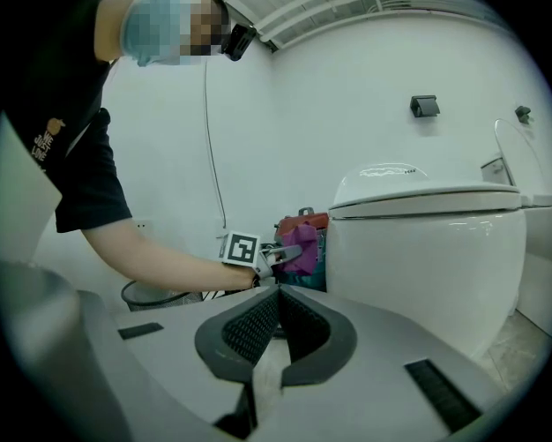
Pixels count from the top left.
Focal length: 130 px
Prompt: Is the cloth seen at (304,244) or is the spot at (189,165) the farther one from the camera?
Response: The spot at (189,165)

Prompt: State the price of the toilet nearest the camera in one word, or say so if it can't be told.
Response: Unknown

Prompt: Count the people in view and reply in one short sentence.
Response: There is one person in view.

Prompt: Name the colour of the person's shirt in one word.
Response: Black

